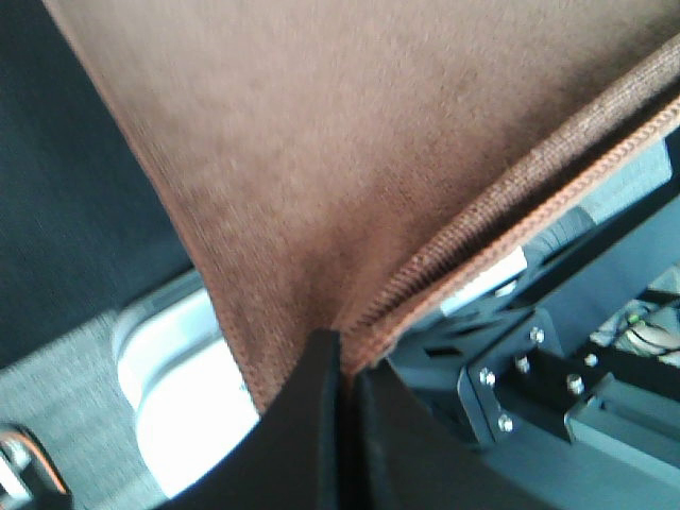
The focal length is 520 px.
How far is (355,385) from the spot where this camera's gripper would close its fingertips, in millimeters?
28

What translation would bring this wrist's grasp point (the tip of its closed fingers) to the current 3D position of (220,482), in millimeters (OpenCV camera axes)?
(-14, -2, -57)

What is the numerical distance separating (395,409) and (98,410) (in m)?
1.111

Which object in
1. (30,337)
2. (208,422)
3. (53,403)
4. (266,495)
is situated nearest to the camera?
(266,495)

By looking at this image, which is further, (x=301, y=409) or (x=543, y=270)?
(x=543, y=270)

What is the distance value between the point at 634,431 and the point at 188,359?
36.4cm

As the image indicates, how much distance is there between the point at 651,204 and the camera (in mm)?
470

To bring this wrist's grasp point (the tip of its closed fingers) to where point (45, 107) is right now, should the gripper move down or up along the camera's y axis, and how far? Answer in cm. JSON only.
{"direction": "up", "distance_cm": 9.1}

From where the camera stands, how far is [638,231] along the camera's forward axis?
45.3 centimetres

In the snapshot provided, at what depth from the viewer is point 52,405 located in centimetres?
100.1

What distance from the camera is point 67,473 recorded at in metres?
1.025

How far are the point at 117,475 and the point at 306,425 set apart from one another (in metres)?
1.176

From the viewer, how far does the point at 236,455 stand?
0.233 feet

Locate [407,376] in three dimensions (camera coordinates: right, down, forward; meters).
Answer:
(0.055, 0.115, 0.417)

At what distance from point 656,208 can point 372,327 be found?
0.447 meters

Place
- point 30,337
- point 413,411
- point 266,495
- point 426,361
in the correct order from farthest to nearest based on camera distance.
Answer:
point 426,361 > point 30,337 > point 413,411 > point 266,495

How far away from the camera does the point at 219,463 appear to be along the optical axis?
2.71 inches

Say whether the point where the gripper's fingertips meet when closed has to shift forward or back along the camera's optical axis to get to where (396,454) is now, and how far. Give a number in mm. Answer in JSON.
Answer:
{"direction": "back", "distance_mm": 50}

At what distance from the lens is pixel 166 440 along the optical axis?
492mm

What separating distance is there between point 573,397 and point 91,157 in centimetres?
29.4

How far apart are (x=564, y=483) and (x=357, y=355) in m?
0.321

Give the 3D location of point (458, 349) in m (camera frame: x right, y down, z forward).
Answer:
(0.088, 0.086, 0.384)

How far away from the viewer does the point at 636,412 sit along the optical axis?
294 mm

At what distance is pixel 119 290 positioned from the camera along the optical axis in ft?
0.904

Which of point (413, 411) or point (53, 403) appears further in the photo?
point (53, 403)

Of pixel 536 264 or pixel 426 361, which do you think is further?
pixel 536 264

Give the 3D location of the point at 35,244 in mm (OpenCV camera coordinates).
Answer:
(-146, 6, 255)
